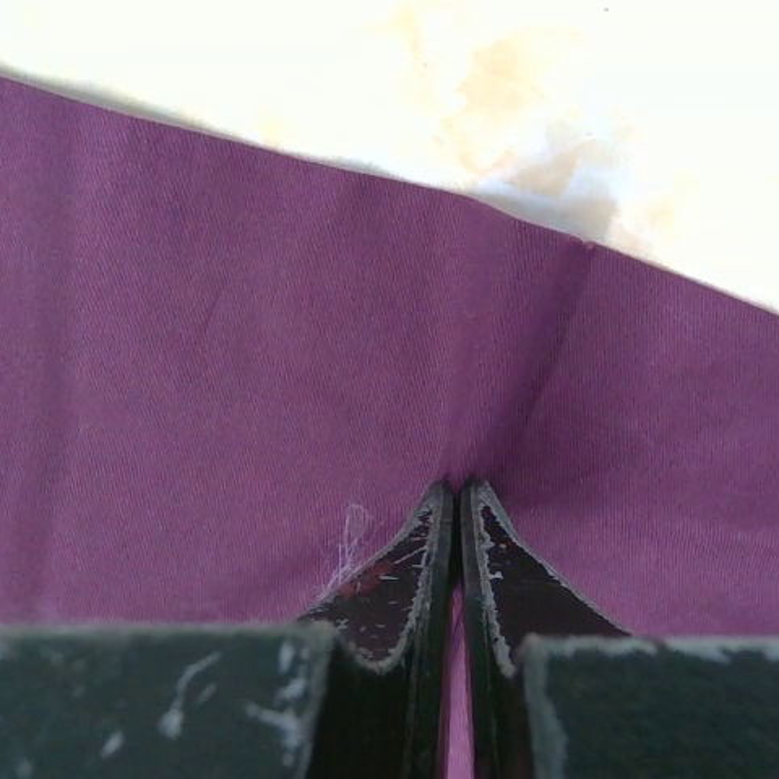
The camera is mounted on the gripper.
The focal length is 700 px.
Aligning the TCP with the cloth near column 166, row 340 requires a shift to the left.
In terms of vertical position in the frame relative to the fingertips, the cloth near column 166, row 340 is further up.
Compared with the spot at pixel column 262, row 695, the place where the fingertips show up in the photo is higher.
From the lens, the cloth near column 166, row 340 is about 136 millimeters away.
